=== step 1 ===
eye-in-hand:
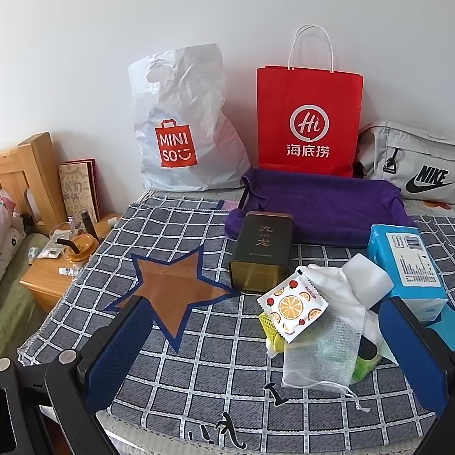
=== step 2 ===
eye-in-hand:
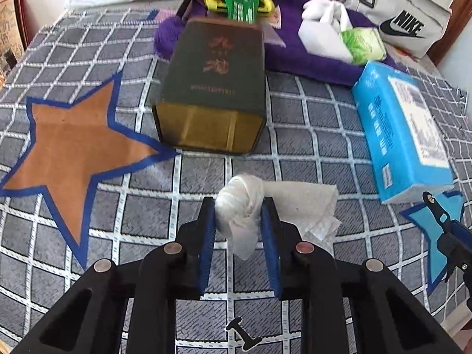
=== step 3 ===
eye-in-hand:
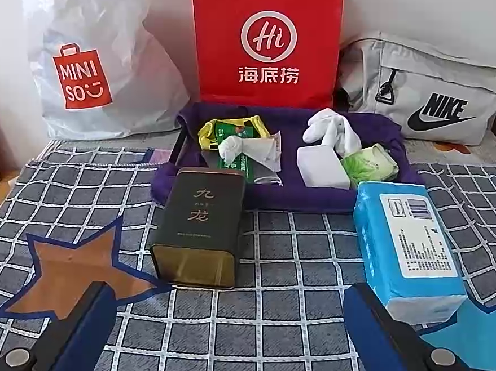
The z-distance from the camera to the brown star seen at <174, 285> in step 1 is 38.1 centimetres.
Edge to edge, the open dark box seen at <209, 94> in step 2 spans 7.5 centimetres.
